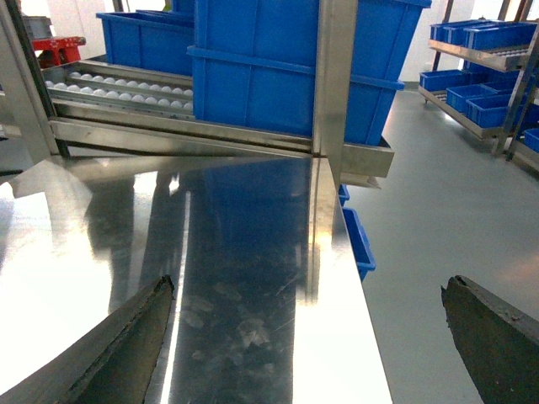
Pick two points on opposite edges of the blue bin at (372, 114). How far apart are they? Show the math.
Real size ≈ 14.8 cm
Edge pixels: (368, 144), (377, 79)
Apparent size = √((377 - 368)² + (144 - 79)²) = 66 px
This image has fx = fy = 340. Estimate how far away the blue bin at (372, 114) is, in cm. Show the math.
Depth = focal length × real size / apparent size = 340 × 14.8 / 66 = 76.2 cm
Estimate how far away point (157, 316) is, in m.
0.093
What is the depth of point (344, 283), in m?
0.401
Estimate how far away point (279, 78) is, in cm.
74.9
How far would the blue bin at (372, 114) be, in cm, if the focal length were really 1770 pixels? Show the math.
Depth = focal length × real size / apparent size = 1770 × 14.8 / 66 = 396.9 cm
